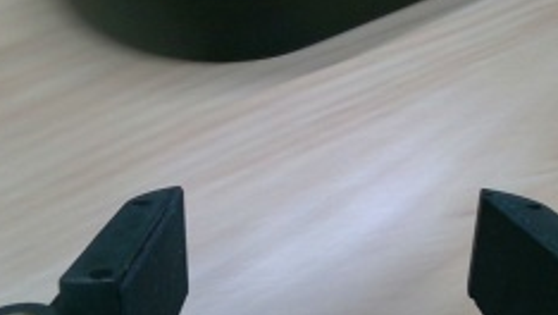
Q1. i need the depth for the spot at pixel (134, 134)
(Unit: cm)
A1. Roughly 18.2 cm

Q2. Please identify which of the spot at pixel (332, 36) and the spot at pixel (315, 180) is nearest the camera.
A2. The spot at pixel (315, 180)

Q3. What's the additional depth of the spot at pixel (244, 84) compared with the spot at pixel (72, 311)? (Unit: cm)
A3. Roughly 13.0 cm

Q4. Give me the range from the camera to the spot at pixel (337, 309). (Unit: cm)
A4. Roughly 13.7 cm

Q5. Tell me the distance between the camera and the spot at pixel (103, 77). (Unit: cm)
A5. Roughly 20.3 cm

